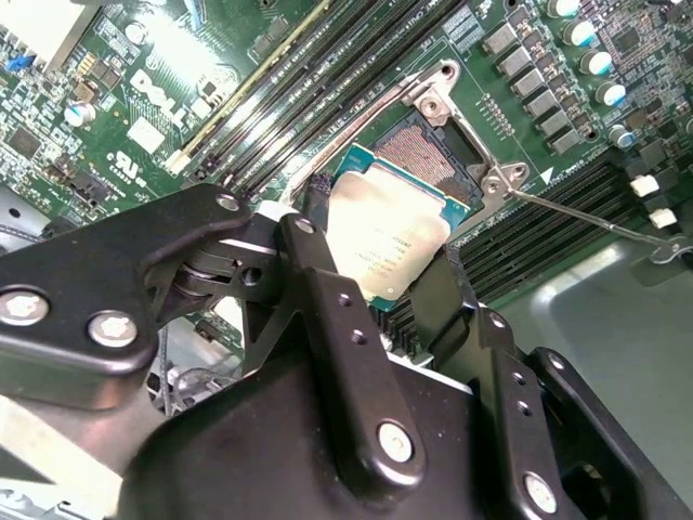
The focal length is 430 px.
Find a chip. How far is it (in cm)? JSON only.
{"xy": [392, 242], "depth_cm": 14.9}
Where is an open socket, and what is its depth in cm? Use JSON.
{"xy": [430, 152], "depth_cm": 18.7}
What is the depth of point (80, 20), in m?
0.159
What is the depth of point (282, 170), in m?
0.195
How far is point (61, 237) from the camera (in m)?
0.071
